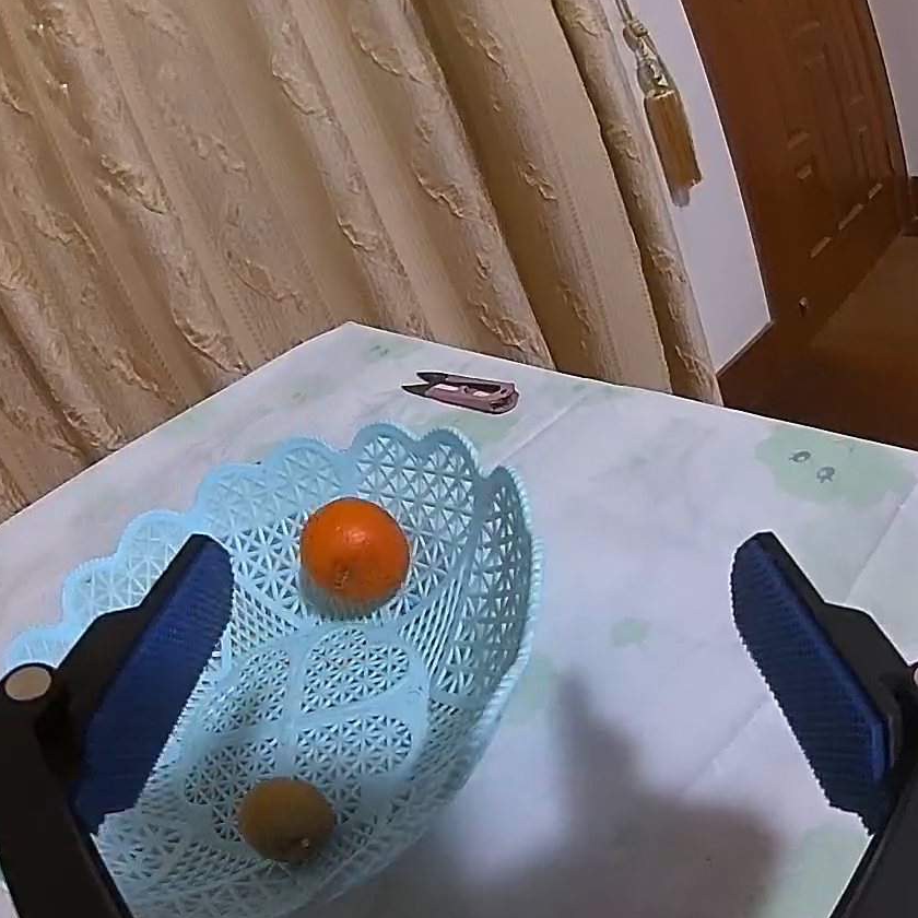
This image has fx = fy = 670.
Judging by eye, the brown kiwi is 6 inches from the camera.
The range from the camera to the light blue lattice basket is 8 inches.
